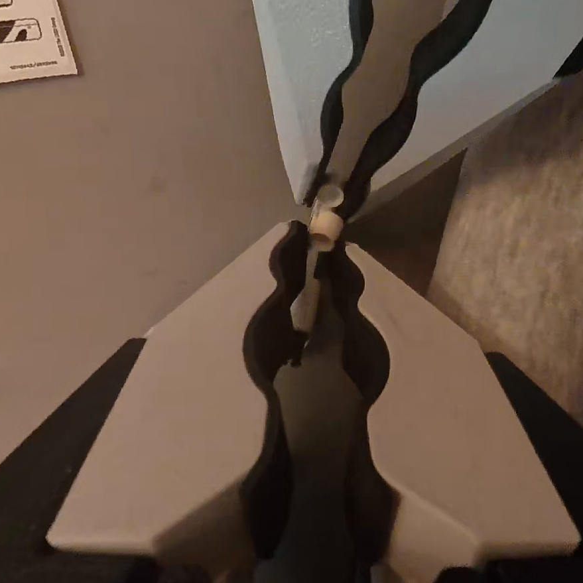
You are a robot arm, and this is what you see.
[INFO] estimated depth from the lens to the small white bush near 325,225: 137 mm.
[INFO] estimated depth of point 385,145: 122 mm.
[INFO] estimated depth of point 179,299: 149 mm.
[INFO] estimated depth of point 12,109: 164 mm.
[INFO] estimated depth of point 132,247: 153 mm.
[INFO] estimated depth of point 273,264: 117 mm.
